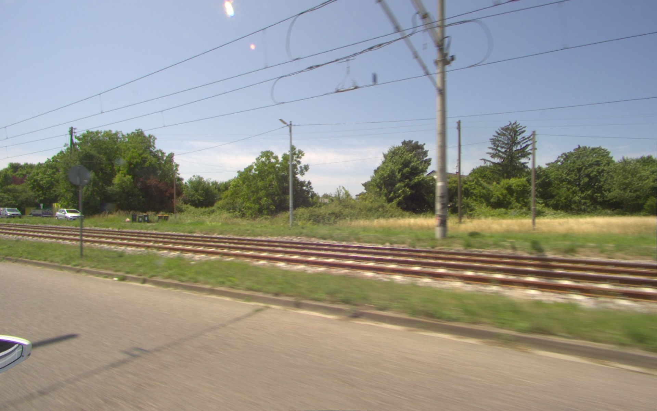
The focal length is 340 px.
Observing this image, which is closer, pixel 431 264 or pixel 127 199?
pixel 431 264

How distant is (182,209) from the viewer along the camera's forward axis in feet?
160

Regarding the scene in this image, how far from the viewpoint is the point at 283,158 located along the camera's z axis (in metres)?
39.2

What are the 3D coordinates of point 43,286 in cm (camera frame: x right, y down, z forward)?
(-597, 151, 702)

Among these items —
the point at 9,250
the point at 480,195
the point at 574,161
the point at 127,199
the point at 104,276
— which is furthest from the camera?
the point at 574,161

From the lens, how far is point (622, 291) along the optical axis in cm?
644

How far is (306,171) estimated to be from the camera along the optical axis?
1581 inches

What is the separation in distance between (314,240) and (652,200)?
257 feet

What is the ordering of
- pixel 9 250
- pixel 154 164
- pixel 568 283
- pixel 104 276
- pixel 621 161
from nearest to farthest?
pixel 568 283
pixel 104 276
pixel 9 250
pixel 154 164
pixel 621 161

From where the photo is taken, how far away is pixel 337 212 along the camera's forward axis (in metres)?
33.2

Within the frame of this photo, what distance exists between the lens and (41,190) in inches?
2983

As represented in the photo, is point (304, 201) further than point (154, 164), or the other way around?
point (154, 164)

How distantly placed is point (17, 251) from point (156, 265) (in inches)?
280

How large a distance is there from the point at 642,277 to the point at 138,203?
50216 mm

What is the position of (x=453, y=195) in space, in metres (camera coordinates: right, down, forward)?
(18.02, -2.32, 48.39)

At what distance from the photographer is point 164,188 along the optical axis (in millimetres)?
48292

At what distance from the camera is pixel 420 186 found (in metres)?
47.1

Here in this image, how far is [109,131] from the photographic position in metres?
50.0

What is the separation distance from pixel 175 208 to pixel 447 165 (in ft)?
145

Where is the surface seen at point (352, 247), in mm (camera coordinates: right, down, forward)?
(929, 1347, 13199)

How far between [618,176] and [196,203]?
8064cm

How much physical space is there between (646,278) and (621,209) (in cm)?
7990

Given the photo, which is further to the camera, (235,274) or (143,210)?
(143,210)
